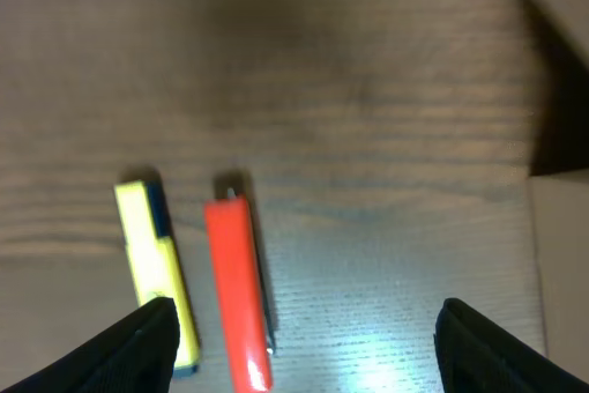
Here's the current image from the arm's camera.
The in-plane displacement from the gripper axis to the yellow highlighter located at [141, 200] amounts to 4 in left and 1 in down.
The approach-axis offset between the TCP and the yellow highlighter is 4 in.
